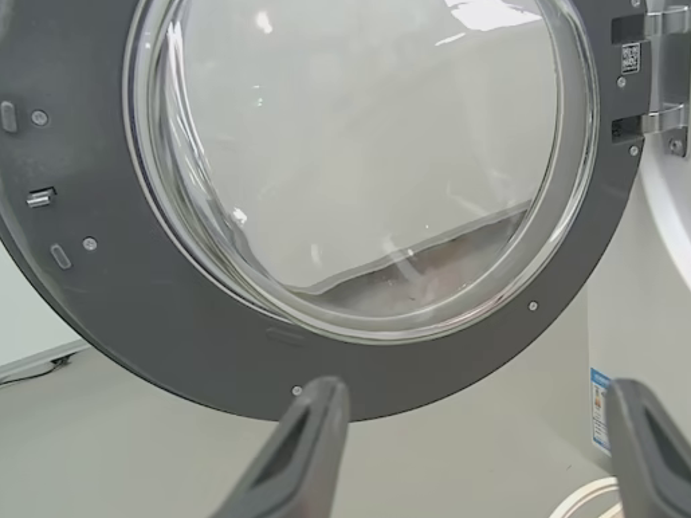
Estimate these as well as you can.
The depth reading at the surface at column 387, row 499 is 0.754 meters.
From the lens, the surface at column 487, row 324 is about 0.498 meters away.
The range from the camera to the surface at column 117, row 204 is 0.403 meters.
